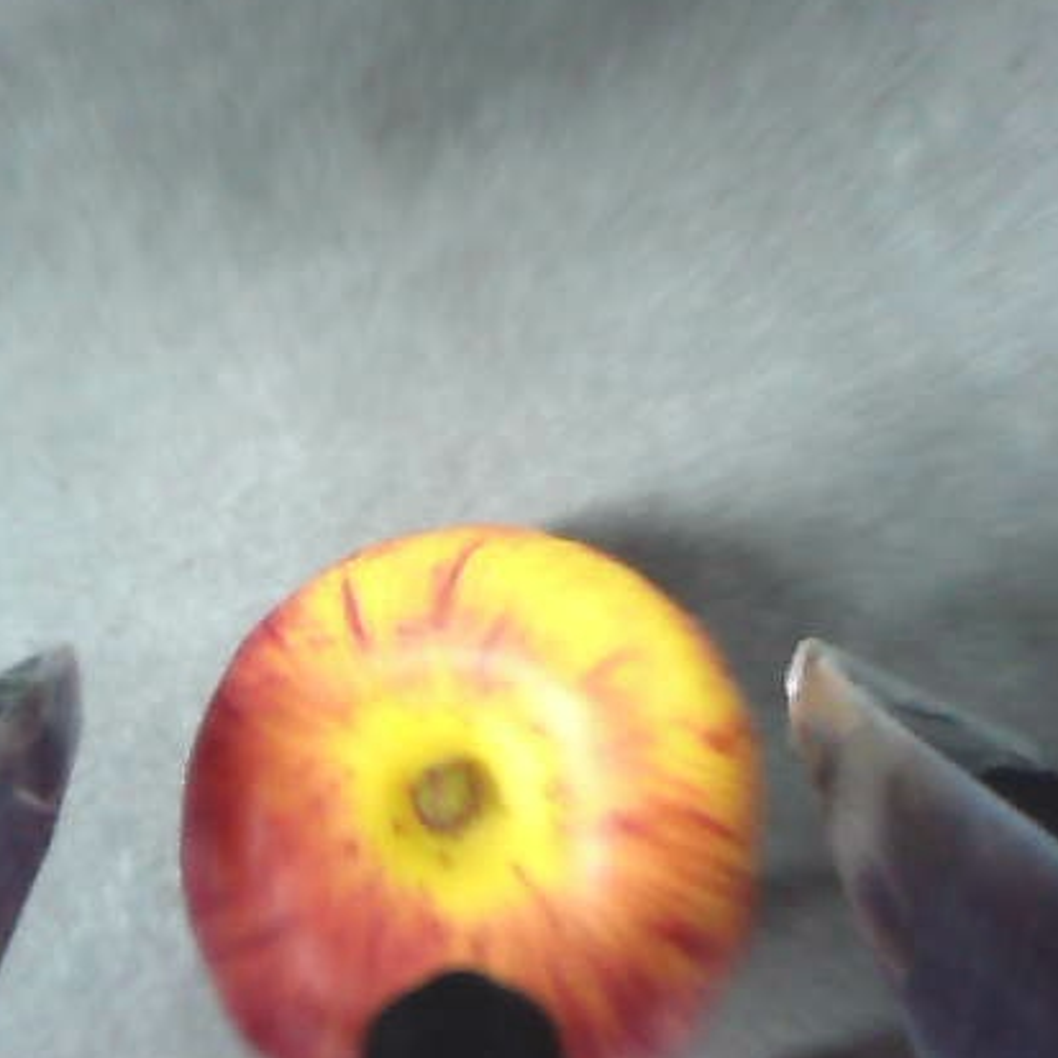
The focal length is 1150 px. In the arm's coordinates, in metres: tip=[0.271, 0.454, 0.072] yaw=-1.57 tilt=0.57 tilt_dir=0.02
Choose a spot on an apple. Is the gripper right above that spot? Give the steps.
Apple: pixel (470, 787)
Where the gripper would land: (442, 676)
Gap right in the picture ≈ 0.003 m
Gap up in the picture ≈ -0.011 m
Picture right, in the arm's axes = (cos(yaw), sin(yaw)) = (cos(-1.57), sin(-1.57)) = (0.001, -1.000)
Picture up, in the arm's axes = (-sin(yaw), cos(yaw)) = (1.000, 0.001)
Move = gap right · picture right + gap up · picture up = 0.003 · (0.001, -1.000) + (-0.011) · (1.000, 0.001) = (-0.011, -0.003) m
New position = tip + move = (0.271, 0.454) + (-0.011, -0.003) = (0.260, 0.451) m
Length of the move = √((-0.011)² + (-0.003)²) = 0.011 m
Lined up (within 0.02 m)? 0.011 < 0.02, so yes
